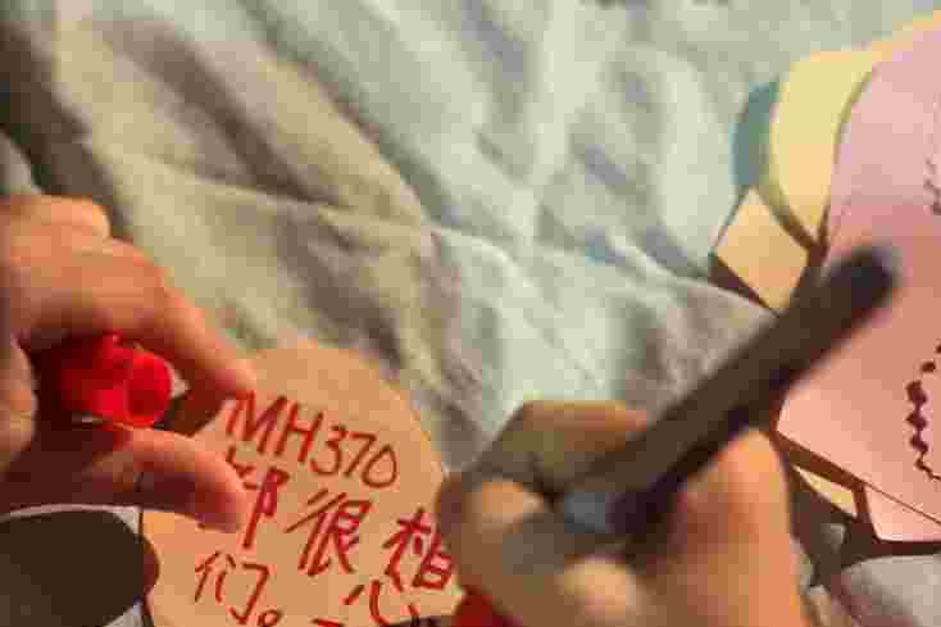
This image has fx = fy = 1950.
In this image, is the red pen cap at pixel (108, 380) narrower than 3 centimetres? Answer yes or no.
Yes
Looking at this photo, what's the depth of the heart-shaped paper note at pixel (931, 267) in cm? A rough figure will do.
44 centimetres
